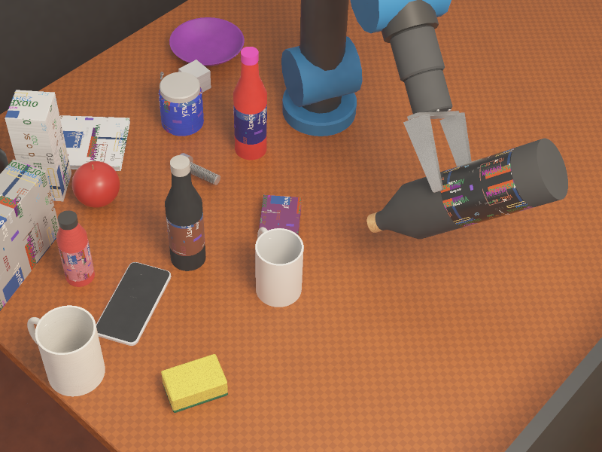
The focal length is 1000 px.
From where the picture was taken, the box at (40, 137) is about 166 cm away.
From where the picture was taken, the bottle at (74, 250) is about 159 cm away.
From where the picture was taken, the surface at (31, 385) is about 263 cm away.
From where the picture was taken, the surface at (163, 115) is about 187 cm away.
From where the picture was taken, the sponge at (194, 383) is about 150 cm away.
From where the picture was taken, the surface at (64, 334) is about 154 cm away.
The segment joining the sponge at (194, 383) and the bottle at (74, 250) has a length of 29 cm.
The distance between the lens and the surface at (43, 234) is 168 cm.
